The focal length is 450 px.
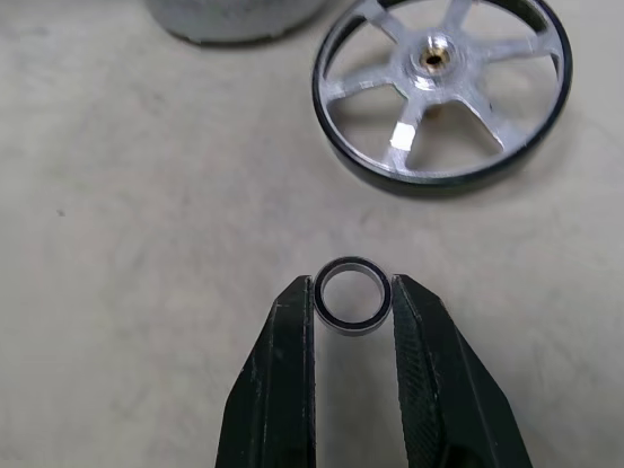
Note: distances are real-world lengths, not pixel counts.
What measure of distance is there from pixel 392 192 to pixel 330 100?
3.6 cm

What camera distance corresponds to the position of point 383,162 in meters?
0.134

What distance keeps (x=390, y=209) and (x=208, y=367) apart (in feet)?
0.236

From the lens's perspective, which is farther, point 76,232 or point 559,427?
point 76,232

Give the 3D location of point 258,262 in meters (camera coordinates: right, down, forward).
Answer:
(-0.016, 0.008, 0.134)

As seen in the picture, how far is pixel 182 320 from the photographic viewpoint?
0.126 meters

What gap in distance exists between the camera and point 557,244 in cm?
13.4

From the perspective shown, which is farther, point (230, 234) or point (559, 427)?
point (230, 234)

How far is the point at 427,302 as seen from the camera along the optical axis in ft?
0.283

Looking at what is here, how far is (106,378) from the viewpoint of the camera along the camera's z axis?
11.9 centimetres

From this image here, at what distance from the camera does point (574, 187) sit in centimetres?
14.4

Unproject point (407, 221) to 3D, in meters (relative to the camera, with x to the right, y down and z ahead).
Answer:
(0.030, -0.004, 0.139)

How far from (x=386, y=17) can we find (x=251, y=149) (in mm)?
63

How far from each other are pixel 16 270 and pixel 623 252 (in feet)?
0.602

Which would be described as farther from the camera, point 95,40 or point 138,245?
point 95,40

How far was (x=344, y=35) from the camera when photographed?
5.98 inches

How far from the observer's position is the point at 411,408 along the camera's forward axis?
0.258ft
